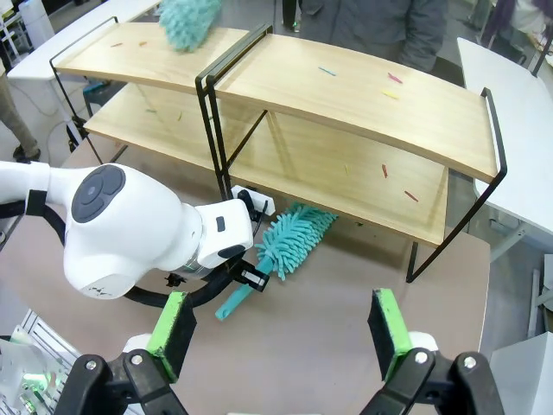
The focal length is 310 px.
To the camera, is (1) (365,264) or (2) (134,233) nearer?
(2) (134,233)

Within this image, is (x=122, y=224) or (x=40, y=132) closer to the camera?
(x=122, y=224)

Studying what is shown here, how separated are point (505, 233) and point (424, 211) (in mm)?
1370

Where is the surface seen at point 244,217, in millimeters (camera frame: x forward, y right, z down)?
(368, -39, 4)

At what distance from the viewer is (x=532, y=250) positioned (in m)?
1.423

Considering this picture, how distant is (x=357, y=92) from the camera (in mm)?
392

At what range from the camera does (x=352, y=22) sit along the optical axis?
69.1 centimetres

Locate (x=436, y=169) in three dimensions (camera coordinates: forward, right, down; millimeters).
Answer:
(556, 314, -88)

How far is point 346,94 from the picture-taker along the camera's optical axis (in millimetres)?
389

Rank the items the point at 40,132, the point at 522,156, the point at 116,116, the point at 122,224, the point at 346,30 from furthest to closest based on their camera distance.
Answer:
the point at 40,132
the point at 522,156
the point at 346,30
the point at 116,116
the point at 122,224

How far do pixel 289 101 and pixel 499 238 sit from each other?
5.246 feet

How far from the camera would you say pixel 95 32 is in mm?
557

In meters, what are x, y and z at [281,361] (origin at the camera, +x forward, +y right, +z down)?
(0.524, 0.008, 0.268)

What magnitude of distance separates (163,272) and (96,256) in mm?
346

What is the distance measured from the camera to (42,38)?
2.020 m

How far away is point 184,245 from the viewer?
334 mm

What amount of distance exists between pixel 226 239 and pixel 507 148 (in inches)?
38.63

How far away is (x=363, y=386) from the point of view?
0.494m

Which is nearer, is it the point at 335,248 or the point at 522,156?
the point at 335,248

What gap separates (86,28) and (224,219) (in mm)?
1889

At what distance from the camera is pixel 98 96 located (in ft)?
6.121

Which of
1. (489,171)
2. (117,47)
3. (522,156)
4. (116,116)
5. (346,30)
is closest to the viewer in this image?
(489,171)

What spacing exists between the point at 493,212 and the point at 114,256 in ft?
6.043
